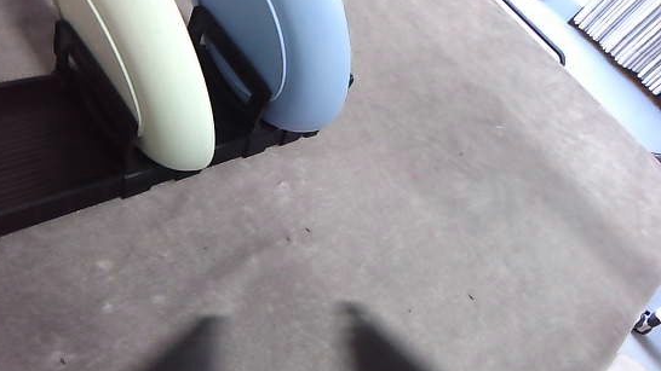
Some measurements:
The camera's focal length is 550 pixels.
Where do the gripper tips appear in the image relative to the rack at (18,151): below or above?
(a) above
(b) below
(b) below
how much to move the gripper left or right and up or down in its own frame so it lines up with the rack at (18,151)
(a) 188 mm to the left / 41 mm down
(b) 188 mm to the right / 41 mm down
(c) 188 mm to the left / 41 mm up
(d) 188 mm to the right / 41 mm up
(a) 188 mm to the left / 41 mm down
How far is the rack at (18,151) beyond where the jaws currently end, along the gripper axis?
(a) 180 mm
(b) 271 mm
(b) 271 mm
